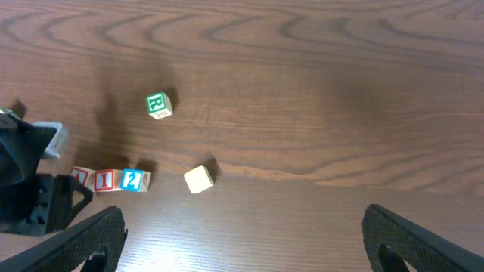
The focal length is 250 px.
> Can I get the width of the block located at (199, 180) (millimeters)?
33 mm
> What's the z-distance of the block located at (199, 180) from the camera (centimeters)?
34.7 cm
